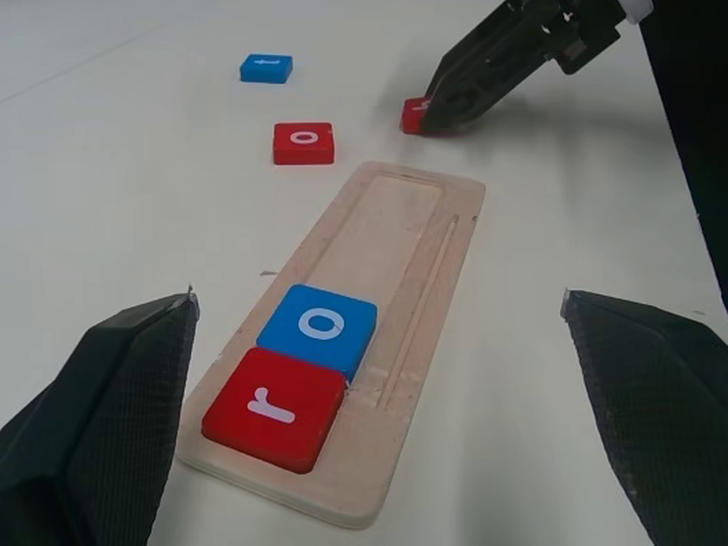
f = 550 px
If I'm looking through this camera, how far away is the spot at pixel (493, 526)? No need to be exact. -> ~15 cm
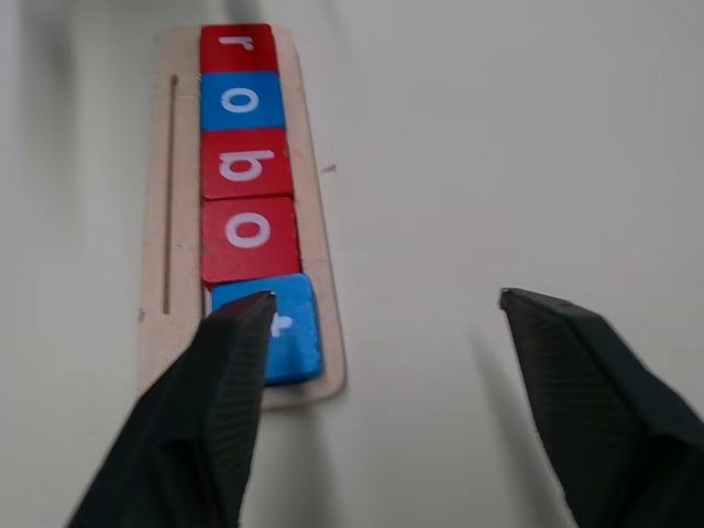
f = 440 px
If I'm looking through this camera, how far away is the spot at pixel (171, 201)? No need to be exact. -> ~15 cm
